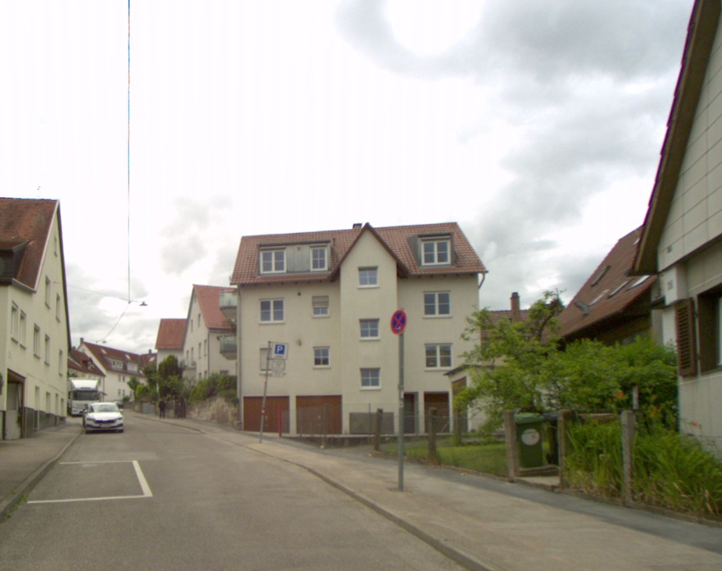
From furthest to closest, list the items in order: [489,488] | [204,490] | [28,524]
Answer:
[489,488] → [204,490] → [28,524]

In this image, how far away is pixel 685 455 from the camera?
307 inches

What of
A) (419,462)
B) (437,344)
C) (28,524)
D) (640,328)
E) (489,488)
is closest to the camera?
(28,524)

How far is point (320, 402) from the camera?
27.4m

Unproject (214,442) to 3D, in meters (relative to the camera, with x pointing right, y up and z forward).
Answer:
(-5.81, -6.06, 19.11)

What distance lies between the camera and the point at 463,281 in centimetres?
2976

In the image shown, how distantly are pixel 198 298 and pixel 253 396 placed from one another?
23502mm

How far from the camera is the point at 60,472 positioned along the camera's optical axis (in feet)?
31.9

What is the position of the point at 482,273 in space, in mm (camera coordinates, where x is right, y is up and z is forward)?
(5587, 327, 29404)

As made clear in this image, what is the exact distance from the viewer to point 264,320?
29.0 meters

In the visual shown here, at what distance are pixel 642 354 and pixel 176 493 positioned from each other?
11216 millimetres

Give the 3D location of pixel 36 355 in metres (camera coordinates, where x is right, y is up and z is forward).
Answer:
(-14.71, -2.72, 20.47)

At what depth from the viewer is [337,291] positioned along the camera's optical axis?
2901cm

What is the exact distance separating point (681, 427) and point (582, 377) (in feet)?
11.6

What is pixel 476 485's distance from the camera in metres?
9.76

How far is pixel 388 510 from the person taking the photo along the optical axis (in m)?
7.70

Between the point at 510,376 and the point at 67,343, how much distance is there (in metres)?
26.4

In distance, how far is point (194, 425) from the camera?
2941 centimetres

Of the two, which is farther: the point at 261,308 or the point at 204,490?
the point at 261,308

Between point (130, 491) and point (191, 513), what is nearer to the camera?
point (191, 513)

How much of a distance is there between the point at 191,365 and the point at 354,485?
126 ft

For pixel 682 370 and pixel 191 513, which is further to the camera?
pixel 682 370

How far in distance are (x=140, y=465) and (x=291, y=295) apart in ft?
59.0
